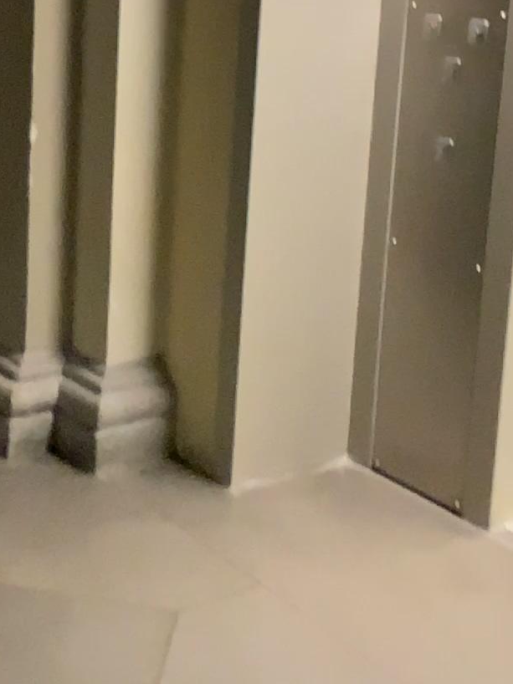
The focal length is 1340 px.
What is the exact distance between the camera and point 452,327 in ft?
11.1

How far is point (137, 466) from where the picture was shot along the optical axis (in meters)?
3.60

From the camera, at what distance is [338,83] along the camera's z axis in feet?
11.2

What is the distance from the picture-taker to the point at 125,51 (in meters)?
3.37

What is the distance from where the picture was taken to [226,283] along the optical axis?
3444 millimetres

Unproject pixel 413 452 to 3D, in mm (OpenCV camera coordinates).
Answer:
(408, 285, 3597)

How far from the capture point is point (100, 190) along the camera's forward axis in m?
3.50

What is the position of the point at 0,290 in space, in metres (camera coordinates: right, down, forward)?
(-0.71, -0.14, 3.69)

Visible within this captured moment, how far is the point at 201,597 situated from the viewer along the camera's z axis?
3016mm

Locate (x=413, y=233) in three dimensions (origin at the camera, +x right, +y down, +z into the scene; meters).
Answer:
(0.40, -0.28, 3.46)

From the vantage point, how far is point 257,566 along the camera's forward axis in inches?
125

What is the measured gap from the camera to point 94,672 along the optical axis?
106 inches
